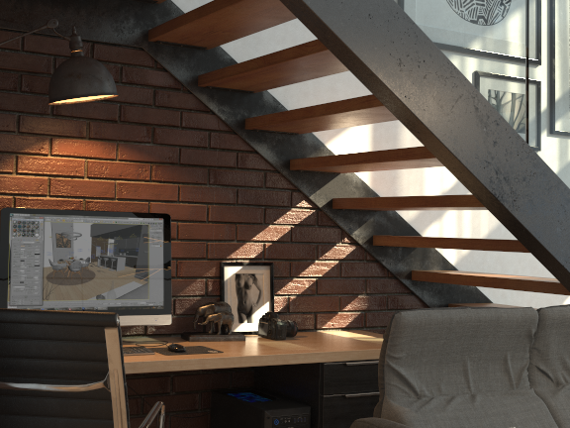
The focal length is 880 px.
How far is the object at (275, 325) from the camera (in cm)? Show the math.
Edge pixels: (258, 325), (296, 325)
Physical span ≈ 17.1 cm
Apparent span = 296 - 258 = 38 px
Distance from the camera = focal length × physical span / apparent span = 880 × 17.1 / 38 = 396.0 cm
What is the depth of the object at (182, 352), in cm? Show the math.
Edge pixels: (152, 351), (216, 349)
Physical span ≈ 25.1 cm
Apparent span = √((216 - 152)² + (351 - 349)²) = 64 px
Distance from the camera = focal length × physical span / apparent span = 880 × 25.1 / 64 = 345.1 cm
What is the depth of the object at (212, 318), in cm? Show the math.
Edge pixels: (181, 334), (244, 333)
Physical span ≈ 27.0 cm
Apparent span = √((244 - 181)² + (334 - 333)²) = 63 px
Distance from the camera = focal length × physical span / apparent span = 880 × 27.0 / 63 = 377.1 cm
